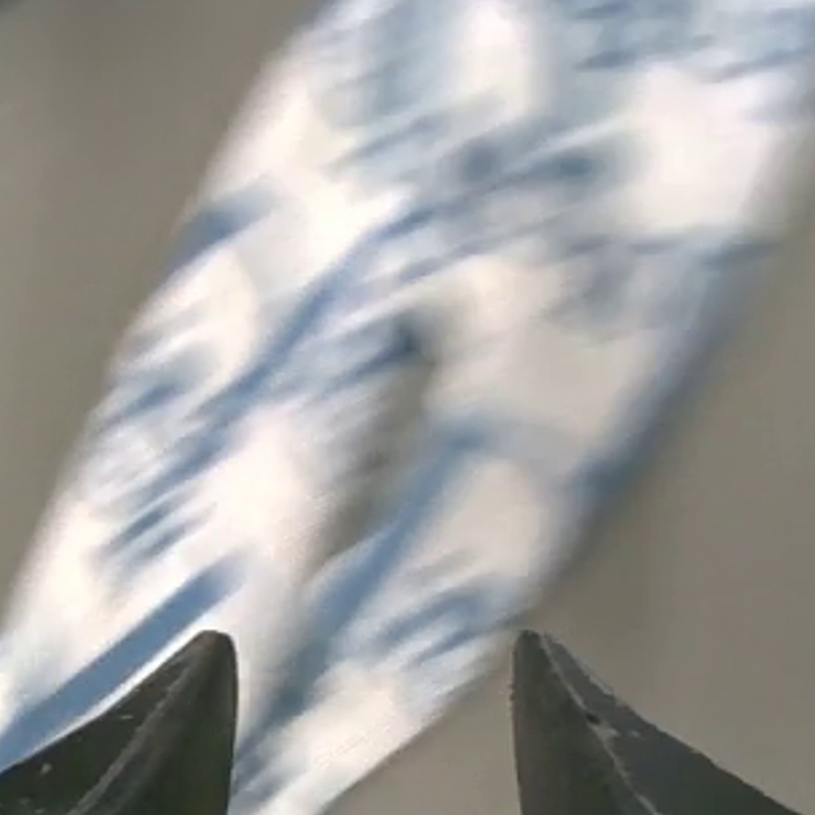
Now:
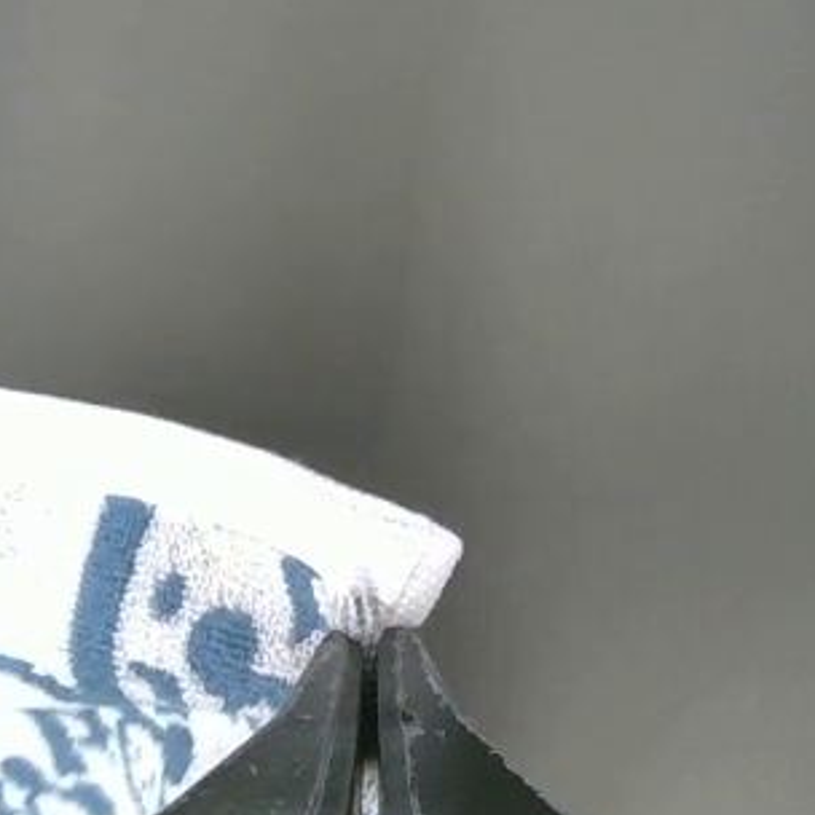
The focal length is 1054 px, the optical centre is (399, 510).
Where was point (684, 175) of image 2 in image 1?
out of view
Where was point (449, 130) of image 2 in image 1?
out of view
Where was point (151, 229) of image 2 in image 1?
out of view
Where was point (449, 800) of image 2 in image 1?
on the gripper
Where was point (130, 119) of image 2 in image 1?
out of view
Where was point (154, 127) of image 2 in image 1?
out of view
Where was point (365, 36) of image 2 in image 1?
out of view
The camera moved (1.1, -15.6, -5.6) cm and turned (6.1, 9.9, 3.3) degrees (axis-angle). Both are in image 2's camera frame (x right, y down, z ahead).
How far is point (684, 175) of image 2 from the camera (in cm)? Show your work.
Match in image 1: out of view, so can't triangulate
Depth ≈ 31.5 cm
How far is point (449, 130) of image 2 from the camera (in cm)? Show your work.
Match in image 1: out of view, so can't triangulate
Depth ≈ 33.2 cm
